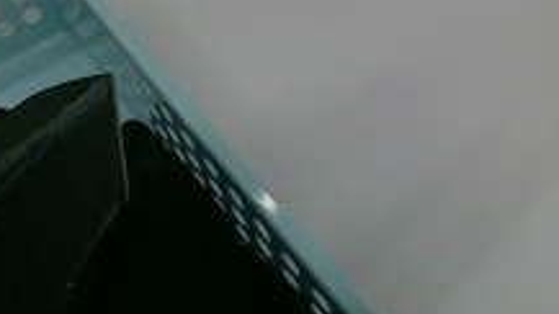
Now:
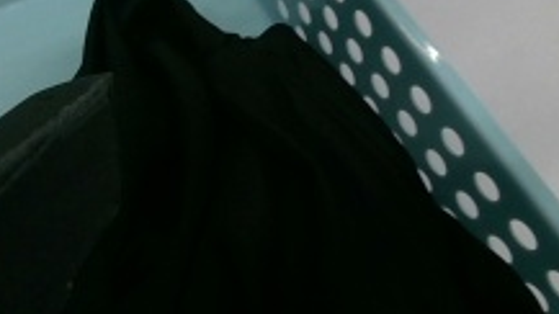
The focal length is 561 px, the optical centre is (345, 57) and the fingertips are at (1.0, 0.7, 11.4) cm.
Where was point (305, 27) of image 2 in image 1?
[151, 121]
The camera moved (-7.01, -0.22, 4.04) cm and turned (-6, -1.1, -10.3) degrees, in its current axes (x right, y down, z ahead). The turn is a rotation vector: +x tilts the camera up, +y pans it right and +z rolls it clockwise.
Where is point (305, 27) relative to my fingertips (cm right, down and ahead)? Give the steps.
Same point in image 1: (151, 121)
Lens distortion: small
Corrected for the turn = (151, 121) rotated by (6, 1.1, 10.3) degrees = (161, 28)
Shift in x = 161 - 305 = -144 px
Pixels from centre = 161 - 345 = -184 px
Depth = (focal length * move right - pixels from centre * move ahead) / shift = (561 * (-7.01) - (-184) * 4.04) / (-144) = (-3932.61 - (-743.36)) / (-144) = -3189.25 / (-144) = 22.1 cm
Right of the camera = (x - centre x) * depth / focal length = (305 - 345) * 22.1 / 561 = -1.6 cm
Down from the camera = (y - centre y) * depth / focal length = (27 - 57) * 22.1 / 561 = -1.2 cm
Offset = (right, down, depth) - fingertips = (-1.6, -1.2, 22.1) - (1.0, 0.7, 11.4) = (-2.6, -1.9, 10.7) cm
Would the fingertips close on that exact spot? no
